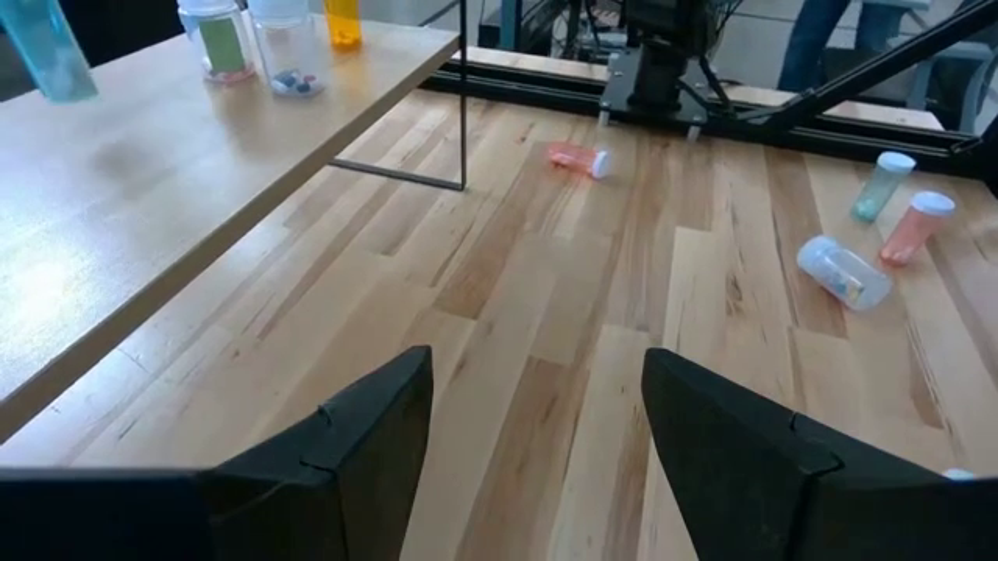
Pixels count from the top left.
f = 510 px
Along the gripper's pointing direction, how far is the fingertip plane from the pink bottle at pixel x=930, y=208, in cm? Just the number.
29.3
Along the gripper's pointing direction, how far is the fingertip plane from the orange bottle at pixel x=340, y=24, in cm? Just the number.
30.6
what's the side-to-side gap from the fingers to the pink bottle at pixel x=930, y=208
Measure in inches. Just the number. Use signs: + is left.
-12.7
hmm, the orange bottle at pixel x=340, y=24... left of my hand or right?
left
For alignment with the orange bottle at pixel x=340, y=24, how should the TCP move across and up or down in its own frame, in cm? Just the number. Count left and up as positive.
(12.7, 10.9)
